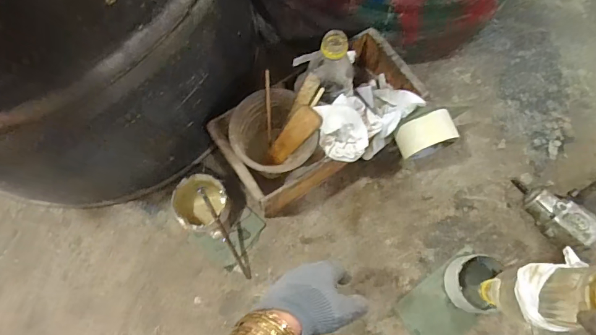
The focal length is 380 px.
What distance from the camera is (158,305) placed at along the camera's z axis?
22.88 inches

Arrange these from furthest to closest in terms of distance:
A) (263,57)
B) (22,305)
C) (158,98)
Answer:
(263,57), (22,305), (158,98)

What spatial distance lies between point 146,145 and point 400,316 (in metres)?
0.443

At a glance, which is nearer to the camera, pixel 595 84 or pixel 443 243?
pixel 443 243

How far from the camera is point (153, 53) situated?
1.261 feet

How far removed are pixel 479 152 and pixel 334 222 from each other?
0.285 metres

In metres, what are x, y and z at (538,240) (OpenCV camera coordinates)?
(0.391, 0.118, 0.623)

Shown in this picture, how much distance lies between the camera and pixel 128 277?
1.933 ft

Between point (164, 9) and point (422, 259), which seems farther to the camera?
point (422, 259)

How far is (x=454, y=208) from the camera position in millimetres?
638

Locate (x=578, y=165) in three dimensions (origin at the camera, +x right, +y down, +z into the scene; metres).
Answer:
(0.486, -0.004, 0.665)

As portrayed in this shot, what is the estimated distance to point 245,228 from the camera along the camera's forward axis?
61.5 cm

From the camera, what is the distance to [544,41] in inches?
29.61

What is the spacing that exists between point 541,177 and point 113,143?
681mm

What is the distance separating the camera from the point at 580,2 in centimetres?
79.1

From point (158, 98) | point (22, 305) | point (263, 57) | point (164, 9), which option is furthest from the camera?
point (263, 57)

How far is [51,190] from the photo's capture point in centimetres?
52.1

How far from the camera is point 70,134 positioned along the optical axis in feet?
1.318

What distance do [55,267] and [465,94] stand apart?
0.752m

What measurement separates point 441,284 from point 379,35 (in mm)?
401

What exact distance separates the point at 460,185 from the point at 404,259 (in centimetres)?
16.2

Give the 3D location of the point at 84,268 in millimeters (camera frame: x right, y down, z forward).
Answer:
(-330, 156, 593)

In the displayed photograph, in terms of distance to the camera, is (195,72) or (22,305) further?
(22,305)
